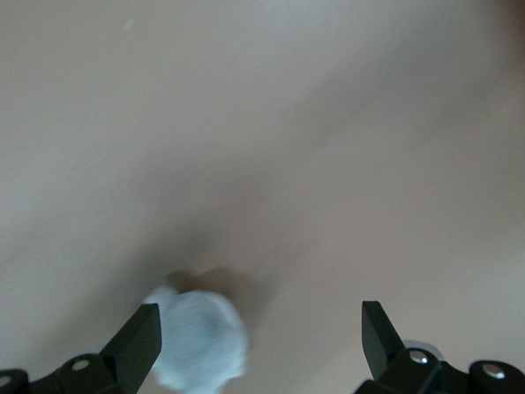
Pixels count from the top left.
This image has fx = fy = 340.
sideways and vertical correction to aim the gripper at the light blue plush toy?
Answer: 5.7 centimetres left, then 9.9 centimetres down
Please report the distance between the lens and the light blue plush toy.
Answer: approximately 28.7 centimetres
